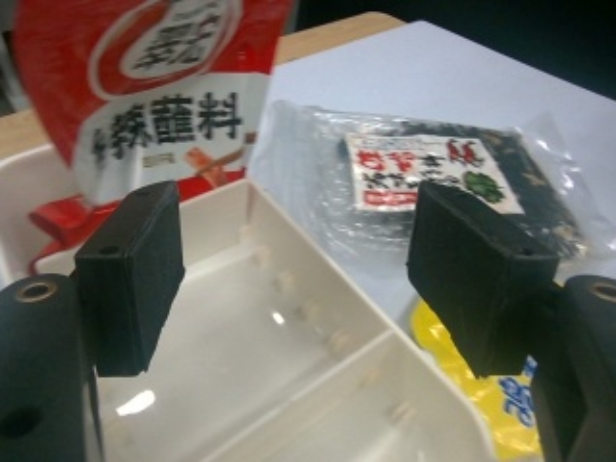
Looking at this photo, what's the depth of pixel (x=520, y=220) in cm? Reply in plain English.
About 31.1cm from the camera.
Looking at this photo, what's the depth of pixel (x=582, y=143) in cm? Reply in plain English.
About 45.5cm from the camera.
Looking at this photo, what's the depth of pixel (x=282, y=291) in cm? Reply in plain English.
About 26.8cm from the camera.
Looking at this photo, what's the depth of pixel (x=129, y=359) in cm? Reply in plain English.
About 7.6cm from the camera.
Looking at this photo, what's the depth of pixel (x=324, y=114) in cm? Reply in plain English.
About 39.7cm from the camera.
Looking at this photo, what's the depth of pixel (x=430, y=349) in cm? Reply in plain English.
About 24.6cm from the camera.
What is the true 3D distance from pixel (x=324, y=114) to pixel (x=129, y=359) in cm? Reply in plain English.
Roughly 35.1cm.
In the actual world, pixel (x=430, y=349) is how far from pixel (x=520, y=220) in cm? Reply in plain English.
My estimate is 12.8cm.
